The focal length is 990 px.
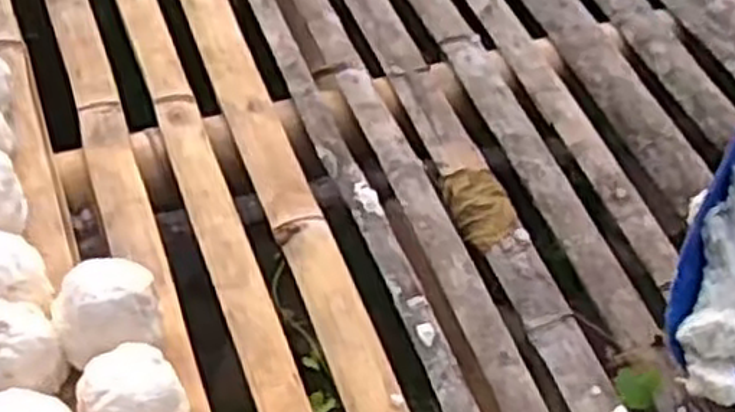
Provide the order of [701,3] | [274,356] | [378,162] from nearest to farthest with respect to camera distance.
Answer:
1. [274,356]
2. [378,162]
3. [701,3]

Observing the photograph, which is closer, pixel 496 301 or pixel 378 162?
pixel 496 301

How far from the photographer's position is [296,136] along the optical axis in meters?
0.88

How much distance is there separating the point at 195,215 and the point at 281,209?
0.07 m

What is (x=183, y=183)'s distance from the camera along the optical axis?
838 mm

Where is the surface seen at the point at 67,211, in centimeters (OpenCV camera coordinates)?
(-24.7, 0.5, 82.9)

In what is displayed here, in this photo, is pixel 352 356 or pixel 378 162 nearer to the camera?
pixel 352 356

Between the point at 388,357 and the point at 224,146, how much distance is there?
0.26 m

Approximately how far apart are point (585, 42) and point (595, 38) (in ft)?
0.04

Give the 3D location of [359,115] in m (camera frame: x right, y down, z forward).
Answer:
(-0.007, -0.079, 0.891)

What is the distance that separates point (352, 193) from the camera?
0.82 metres

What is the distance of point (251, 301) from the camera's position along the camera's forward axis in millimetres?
754

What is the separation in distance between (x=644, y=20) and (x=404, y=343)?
0.44 m

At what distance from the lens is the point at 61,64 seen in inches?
37.01

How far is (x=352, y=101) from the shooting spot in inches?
35.54

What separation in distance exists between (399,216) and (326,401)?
0.17 metres

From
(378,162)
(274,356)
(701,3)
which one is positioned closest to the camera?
(274,356)

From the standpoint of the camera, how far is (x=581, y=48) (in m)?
0.95

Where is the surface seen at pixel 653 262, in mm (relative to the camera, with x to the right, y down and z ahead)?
(227, 45, 778)

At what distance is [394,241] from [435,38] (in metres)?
0.26

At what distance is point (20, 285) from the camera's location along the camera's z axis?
0.71 metres

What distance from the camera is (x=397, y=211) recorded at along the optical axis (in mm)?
815
